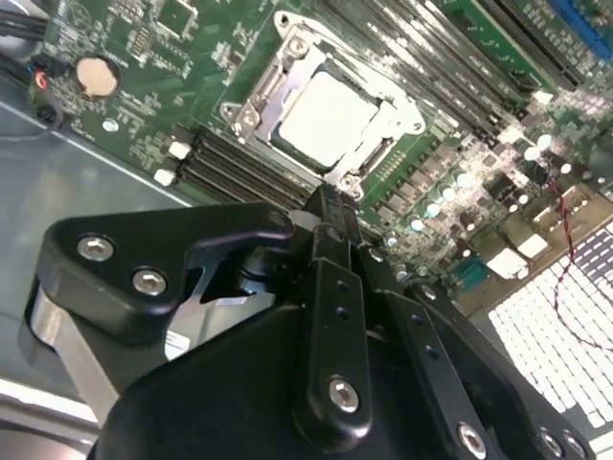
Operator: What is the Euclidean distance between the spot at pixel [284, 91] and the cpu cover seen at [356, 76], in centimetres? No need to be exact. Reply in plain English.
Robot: The distance of the spot at pixel [284, 91] from the cpu cover seen at [356, 76] is about 4 cm.
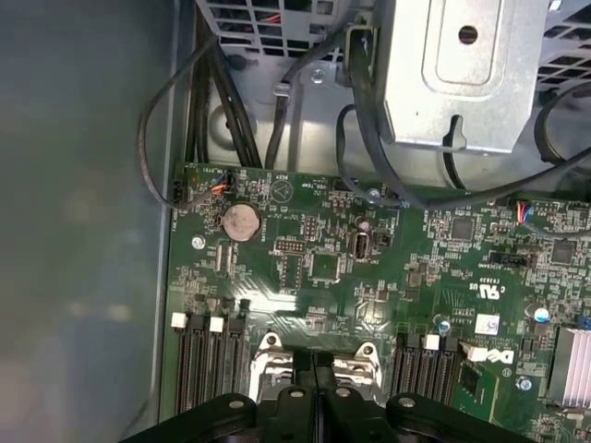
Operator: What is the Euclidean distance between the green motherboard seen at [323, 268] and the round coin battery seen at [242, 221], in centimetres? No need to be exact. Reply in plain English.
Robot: The distance of the green motherboard seen at [323, 268] from the round coin battery seen at [242, 221] is about 5 cm.
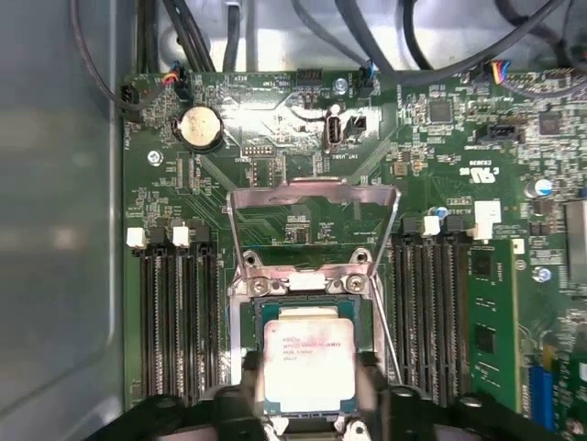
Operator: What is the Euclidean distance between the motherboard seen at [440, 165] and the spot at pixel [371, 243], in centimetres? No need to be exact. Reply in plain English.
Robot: The distance of the motherboard seen at [440, 165] from the spot at pixel [371, 243] is about 5 cm.
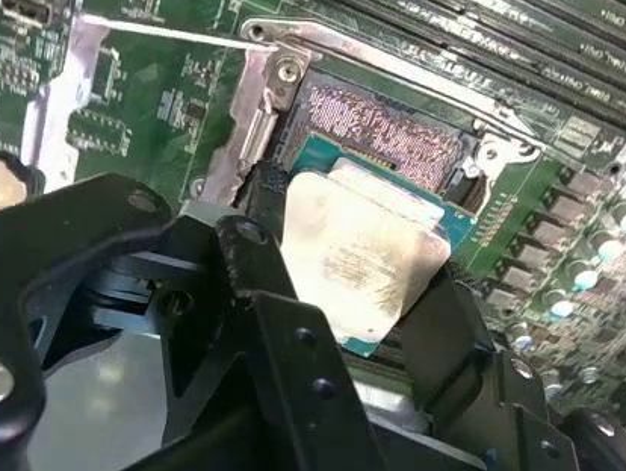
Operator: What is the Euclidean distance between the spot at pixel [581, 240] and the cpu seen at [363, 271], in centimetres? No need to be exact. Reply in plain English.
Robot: The distance of the spot at pixel [581, 240] from the cpu seen at [363, 271] is about 11 cm.
